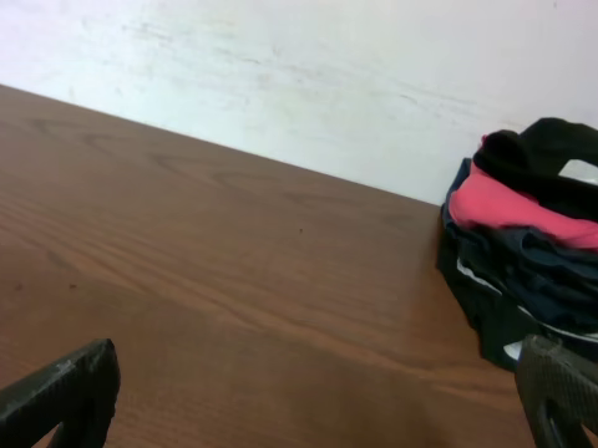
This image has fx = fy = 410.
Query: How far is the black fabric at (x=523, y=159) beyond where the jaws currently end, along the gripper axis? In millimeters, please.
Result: 301 millimetres
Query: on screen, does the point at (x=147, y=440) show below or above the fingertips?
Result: below
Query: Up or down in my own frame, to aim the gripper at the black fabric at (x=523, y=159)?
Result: down
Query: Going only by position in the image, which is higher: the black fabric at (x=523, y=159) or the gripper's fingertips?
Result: the black fabric at (x=523, y=159)
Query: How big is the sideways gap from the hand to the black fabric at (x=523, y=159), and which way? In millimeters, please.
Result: right by 197 millimetres
